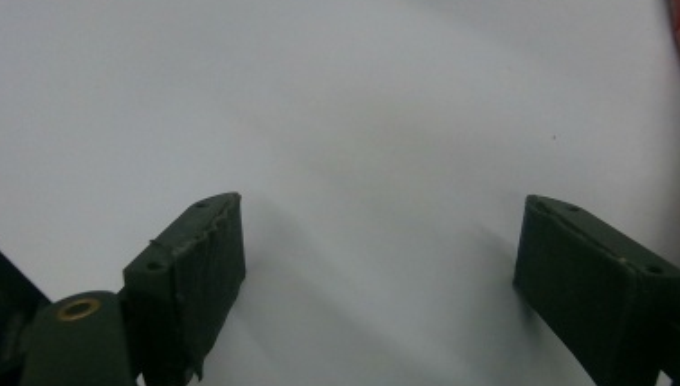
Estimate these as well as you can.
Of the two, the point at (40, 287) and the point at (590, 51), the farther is the point at (590, 51).
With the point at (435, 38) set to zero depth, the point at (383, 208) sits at -2.8 cm.
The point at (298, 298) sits 10.5 cm from the camera.
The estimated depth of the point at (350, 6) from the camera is 15.3 cm.
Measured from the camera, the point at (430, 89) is 13.4 cm away.
